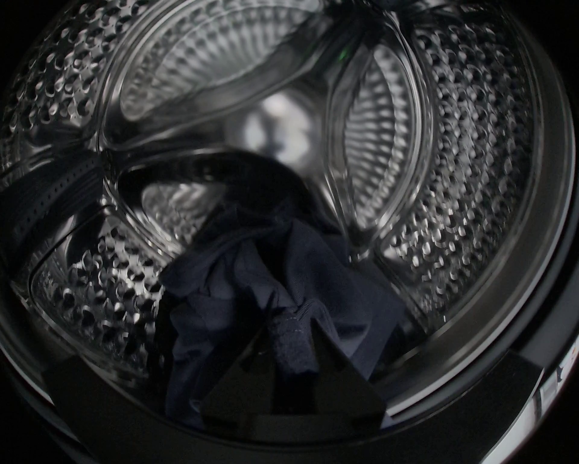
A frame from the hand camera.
Query: What's the depth of the point at (352, 223) in this frame in centimetres? Roughly is fine. Answer in JSON.
Result: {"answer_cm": 24}
Query: Distance from the point at (185, 176) to the point at (166, 166) in centimetres? Roughly is fine. Answer in JSON.
Result: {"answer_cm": 3}
Query: what depth is the point at (226, 103) at
(Unit: centimetres) Roughly is fine. Answer in JSON.
Result: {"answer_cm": 12}
Query: What's the depth to the point at (184, 171) in centimetres? Roughly is fine. Answer in JSON.
Result: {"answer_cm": 16}
Query: Which object, the point at (258, 111) or the point at (185, 176), has more distance to the camera? Answer in JSON.
Result: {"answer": "point at (185, 176)"}
Query: How far into the scene is the point at (166, 166), counting from the camera in centimetres? Roughly is fine. Answer in JSON.
Result: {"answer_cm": 15}
